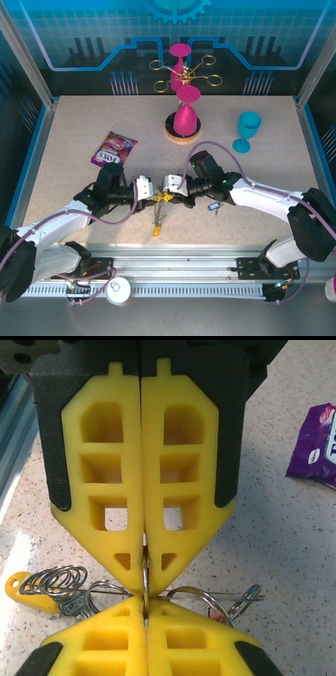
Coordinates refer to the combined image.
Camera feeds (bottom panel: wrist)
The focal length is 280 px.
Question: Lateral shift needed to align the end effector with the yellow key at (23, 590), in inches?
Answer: left by 3.5

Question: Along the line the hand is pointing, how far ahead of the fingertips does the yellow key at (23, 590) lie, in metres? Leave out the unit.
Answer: 0.082

